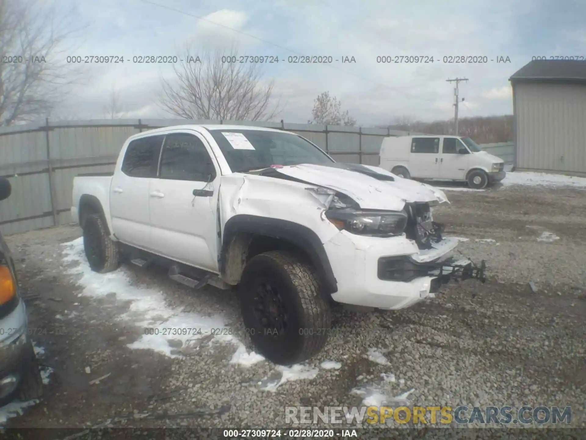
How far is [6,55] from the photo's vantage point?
49.7 ft

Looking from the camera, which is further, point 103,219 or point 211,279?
point 103,219

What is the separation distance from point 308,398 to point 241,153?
6.85 ft

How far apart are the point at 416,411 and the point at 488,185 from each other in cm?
1334

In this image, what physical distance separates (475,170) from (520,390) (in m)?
12.7

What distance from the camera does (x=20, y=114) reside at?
16000mm

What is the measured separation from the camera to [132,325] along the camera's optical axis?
163 inches

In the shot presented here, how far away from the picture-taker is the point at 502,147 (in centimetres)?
2645

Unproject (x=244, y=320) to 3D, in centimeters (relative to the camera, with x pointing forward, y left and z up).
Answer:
(346, 37, -78)

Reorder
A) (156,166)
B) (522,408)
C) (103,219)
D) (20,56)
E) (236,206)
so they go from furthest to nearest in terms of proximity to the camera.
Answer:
(20,56), (103,219), (156,166), (236,206), (522,408)

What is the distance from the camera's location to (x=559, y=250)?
6453mm

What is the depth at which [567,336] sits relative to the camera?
12.0 feet

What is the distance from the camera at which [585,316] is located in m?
4.04

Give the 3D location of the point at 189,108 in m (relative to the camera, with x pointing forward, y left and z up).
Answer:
(19.64, 4.57, 4.95)

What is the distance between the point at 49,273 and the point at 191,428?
4.26 meters

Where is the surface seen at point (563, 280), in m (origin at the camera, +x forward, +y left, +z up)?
(5.06, -3.09, -0.69)

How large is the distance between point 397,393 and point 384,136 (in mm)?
18028

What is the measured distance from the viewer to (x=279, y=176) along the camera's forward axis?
335 cm

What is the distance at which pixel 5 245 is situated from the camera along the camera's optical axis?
9.60 feet

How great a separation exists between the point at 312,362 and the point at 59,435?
1.69 m

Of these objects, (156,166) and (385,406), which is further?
(156,166)

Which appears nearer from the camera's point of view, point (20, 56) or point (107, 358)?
point (107, 358)

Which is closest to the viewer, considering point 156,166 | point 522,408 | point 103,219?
point 522,408
